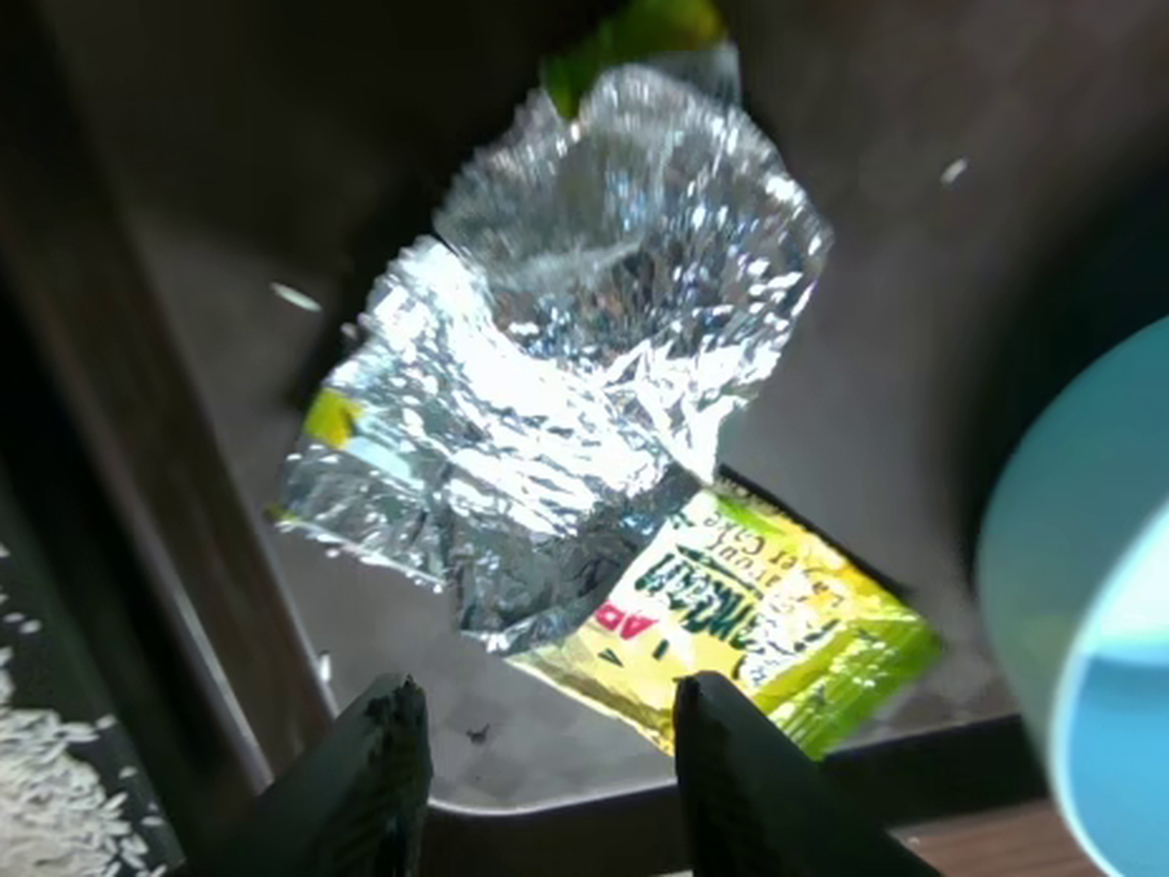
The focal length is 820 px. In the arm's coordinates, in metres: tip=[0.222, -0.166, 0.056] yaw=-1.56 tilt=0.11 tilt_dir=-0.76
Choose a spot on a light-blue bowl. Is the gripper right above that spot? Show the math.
Light-blue bowl: pixel (1127, 507)
Spot straight below the gripper: (514, 496)
Gap right in the picture: about 0.088 m
Gap up in the picture: about 0.012 m
Picture right, in the arm's axes = (cos(yaw), sin(yaw)) = (cos(-1.56), sin(-1.56)) = (0.011, -1.000)
Picture up, in the arm's axes = (-sin(yaw), cos(yaw)) = (1.000, 0.011)
Move = gap right * picture right + gap up * picture up = 0.088 * (0.011, -1.000) + 0.012 * (1.000, 0.011) = (0.013, -0.088) m
Target = tip + move = (0.222, -0.166) + (0.013, -0.088) = (0.235, -0.254) m
Distance to move = sqrt(0.013^2 + (-0.088)^2) = 0.089 m
Lined up (within 0.02 m)? 0.089 >= 0.02, so no
